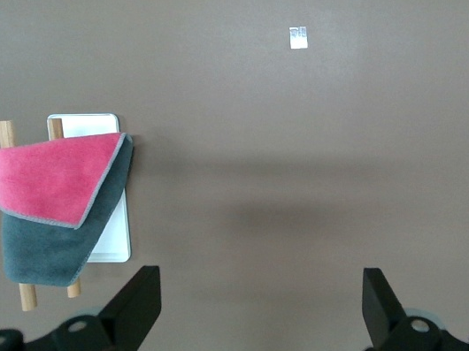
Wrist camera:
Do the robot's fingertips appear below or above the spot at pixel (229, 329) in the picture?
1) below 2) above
2) above
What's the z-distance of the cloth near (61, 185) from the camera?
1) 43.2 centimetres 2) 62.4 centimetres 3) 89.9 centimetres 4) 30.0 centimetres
1) 43.2 centimetres
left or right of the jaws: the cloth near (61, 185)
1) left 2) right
1) left
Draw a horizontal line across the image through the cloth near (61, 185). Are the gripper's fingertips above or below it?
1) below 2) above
1) below
